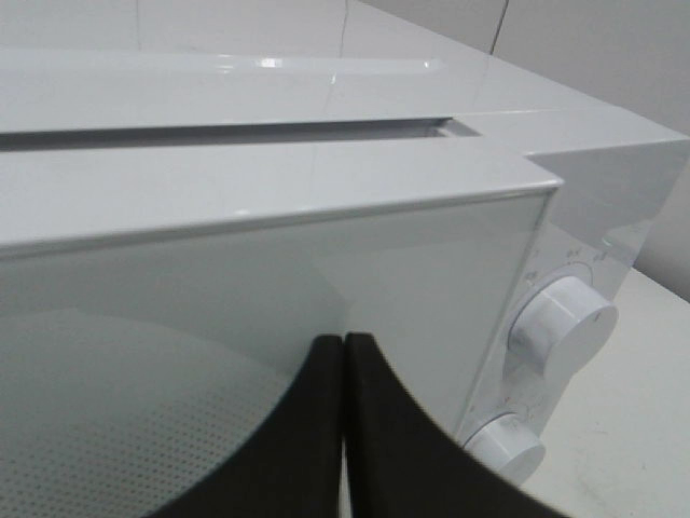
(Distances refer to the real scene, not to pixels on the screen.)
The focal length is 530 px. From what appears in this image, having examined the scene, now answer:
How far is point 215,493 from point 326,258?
0.170ft

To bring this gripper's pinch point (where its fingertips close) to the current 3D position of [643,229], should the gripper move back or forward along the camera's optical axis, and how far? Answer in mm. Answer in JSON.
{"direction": "forward", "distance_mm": 85}

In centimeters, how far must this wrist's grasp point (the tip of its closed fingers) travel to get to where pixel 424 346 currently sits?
3.1

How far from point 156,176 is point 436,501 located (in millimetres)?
72

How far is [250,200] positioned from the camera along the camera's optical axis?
9.7 centimetres

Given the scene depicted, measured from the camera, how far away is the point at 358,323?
0.12 metres

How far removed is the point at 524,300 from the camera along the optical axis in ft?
0.60

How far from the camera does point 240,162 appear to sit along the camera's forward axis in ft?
0.36

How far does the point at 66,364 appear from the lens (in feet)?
0.29

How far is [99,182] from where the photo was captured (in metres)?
0.09

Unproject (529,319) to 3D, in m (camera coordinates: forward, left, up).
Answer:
(0.185, -0.065, -0.029)

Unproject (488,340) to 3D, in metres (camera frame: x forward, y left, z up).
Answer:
(0.161, -0.044, -0.032)

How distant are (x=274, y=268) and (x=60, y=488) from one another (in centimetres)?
5.8

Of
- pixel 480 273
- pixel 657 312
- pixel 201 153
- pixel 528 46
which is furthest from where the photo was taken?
pixel 528 46

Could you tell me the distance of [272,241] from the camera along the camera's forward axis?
3.86 inches

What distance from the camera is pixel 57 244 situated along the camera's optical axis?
7.9 centimetres

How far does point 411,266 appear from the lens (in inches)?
4.77

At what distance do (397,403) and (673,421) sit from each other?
1.338 ft

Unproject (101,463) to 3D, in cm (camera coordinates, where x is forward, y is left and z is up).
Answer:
(10.3, 4.6, -4.4)

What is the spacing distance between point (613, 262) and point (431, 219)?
0.417 feet

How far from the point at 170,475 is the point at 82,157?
6.8 centimetres

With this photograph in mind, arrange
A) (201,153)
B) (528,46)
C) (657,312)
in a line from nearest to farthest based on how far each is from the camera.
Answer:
(201,153), (657,312), (528,46)

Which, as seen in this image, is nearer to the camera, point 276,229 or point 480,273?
point 276,229

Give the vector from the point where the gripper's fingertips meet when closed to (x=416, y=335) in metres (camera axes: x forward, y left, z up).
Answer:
(0.017, -0.019, 0.006)

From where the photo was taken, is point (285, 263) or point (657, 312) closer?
point (285, 263)

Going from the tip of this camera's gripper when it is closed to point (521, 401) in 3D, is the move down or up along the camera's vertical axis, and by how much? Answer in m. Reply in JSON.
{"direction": "down", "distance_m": 0.040}

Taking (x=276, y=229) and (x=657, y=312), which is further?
(x=657, y=312)
